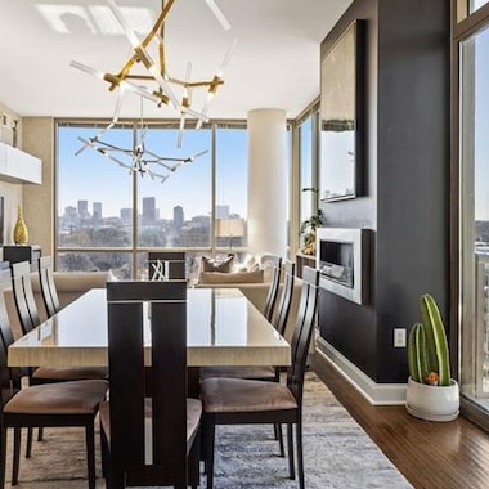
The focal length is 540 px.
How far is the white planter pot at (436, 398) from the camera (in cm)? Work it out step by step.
Edge pixels: (405, 400), (459, 400)
Actual span ≈ 34.1 cm
Span in pixels = 459 - 405 = 54 px
Distance from the camera = focal length × actual span / span in pixels = 540 × 34.1 / 54 = 341.0 cm
